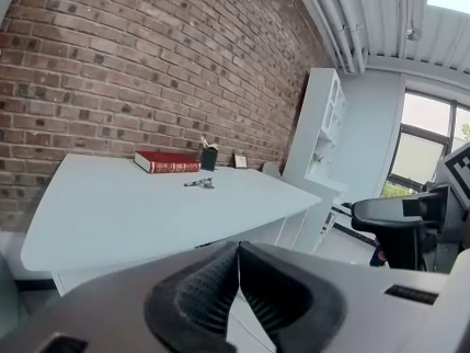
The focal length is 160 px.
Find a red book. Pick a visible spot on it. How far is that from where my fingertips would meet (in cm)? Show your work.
Where the fingertips would meet: pixel (245, 239), depth: about 11.0 cm
Red book: pixel (158, 163), depth: about 61.1 cm
Forward = object depth - fingertip depth = 61.1 - 11.0 = 50.1 cm
Right of the fingertips: about -30.3 cm
Down from the fingertips: about -5.2 cm
Straight-line distance = sqrt(forward^2 + right^2 + down^2) = sqrt(50.1^2 + (-30.3)^2 + (-5.2)^2) = 58.8 cm
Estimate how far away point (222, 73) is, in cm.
91.5
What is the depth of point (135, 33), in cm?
53.9
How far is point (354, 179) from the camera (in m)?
2.173
